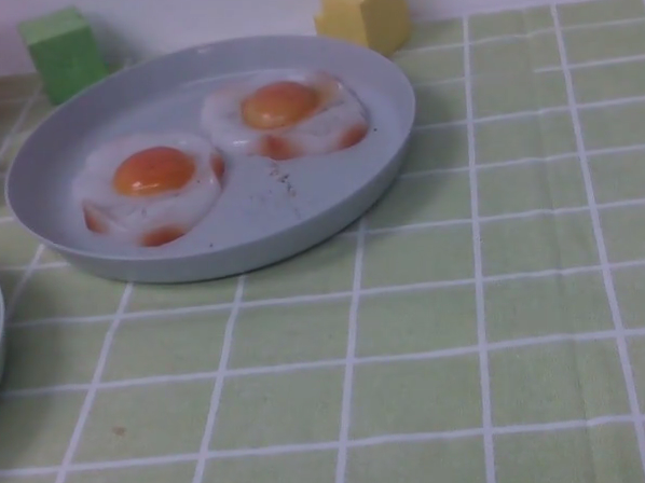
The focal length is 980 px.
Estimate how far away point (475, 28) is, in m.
0.52
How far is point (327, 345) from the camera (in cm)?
35.6
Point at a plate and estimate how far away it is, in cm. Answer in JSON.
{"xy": [297, 199], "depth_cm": 42.4}
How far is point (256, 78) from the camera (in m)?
0.50
